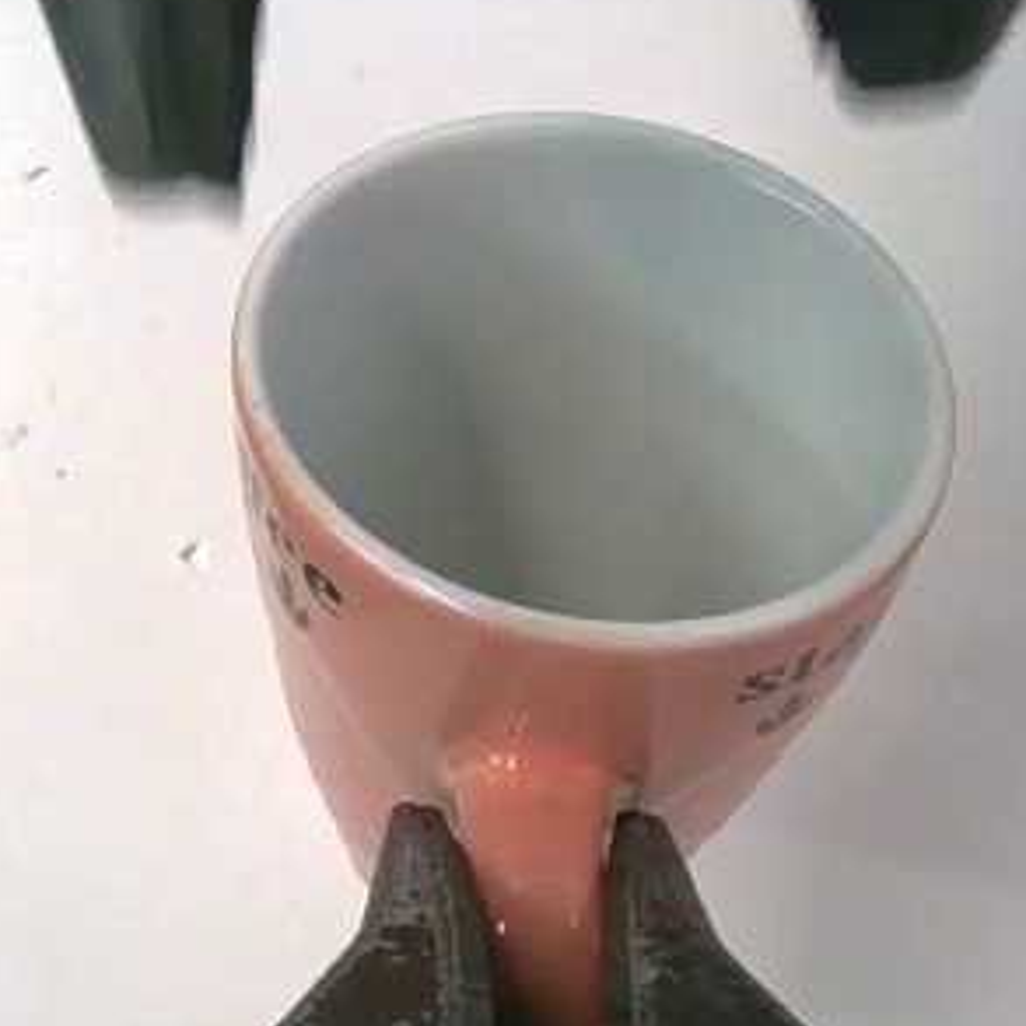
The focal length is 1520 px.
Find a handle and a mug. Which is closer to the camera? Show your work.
Handle: pixel (534, 800), depth ≈ 13.1 cm
Mug: pixel (597, 379), depth ≈ 16.7 cm
Compare the depths: 13.1 < 16.7
Answer: handle
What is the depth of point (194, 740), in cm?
27.2
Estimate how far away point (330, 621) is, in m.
0.13
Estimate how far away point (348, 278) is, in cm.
14.8
